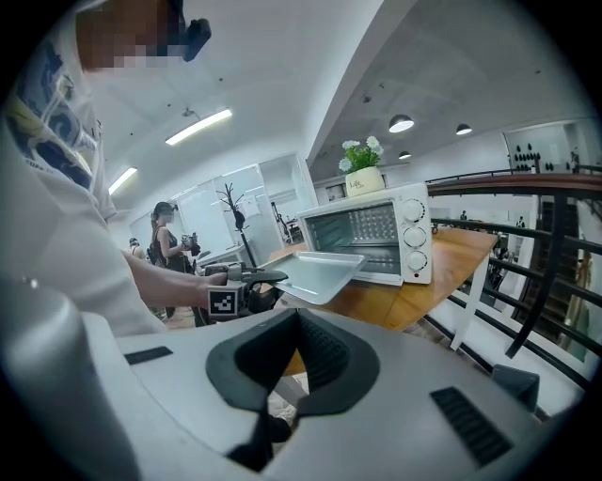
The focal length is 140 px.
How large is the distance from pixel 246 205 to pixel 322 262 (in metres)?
3.125

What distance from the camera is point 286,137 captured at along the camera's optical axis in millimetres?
2856

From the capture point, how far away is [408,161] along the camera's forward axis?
444.7 cm

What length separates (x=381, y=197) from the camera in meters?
0.317

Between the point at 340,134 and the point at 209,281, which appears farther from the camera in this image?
the point at 340,134

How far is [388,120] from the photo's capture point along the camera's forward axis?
276.2 centimetres

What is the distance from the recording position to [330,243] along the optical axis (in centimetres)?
64.4

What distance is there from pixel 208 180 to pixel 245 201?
105.9 centimetres

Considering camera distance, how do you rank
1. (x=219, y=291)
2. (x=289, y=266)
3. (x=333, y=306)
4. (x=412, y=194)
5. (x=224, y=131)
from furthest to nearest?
(x=224, y=131) > (x=289, y=266) > (x=333, y=306) > (x=412, y=194) > (x=219, y=291)

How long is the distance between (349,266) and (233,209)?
2.055 meters

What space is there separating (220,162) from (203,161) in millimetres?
445

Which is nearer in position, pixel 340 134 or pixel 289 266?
pixel 289 266

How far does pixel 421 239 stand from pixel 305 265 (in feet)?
1.041

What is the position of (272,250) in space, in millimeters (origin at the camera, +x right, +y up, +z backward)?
(-648, -273, -3377)

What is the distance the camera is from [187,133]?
1684mm

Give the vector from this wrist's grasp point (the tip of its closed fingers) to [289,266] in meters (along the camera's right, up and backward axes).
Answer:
(-0.025, -0.034, -0.342)

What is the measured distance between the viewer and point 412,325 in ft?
0.824

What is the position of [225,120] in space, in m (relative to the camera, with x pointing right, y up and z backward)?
(-1.623, 2.609, -2.371)

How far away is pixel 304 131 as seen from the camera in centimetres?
260.5

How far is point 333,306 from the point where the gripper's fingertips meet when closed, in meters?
0.328

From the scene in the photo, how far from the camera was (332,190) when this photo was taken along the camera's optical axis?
499.2cm

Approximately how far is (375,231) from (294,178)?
320.4 centimetres

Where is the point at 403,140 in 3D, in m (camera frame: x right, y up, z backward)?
(3.665, 3.459, -3.695)

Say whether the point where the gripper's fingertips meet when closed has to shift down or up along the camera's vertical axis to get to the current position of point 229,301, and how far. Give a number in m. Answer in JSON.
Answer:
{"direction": "down", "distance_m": 0.056}

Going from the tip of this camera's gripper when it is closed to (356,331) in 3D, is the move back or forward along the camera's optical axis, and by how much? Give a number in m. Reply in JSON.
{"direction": "back", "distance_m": 0.036}

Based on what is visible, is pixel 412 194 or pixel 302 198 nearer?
pixel 412 194

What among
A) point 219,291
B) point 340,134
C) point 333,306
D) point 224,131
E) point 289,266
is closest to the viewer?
point 219,291
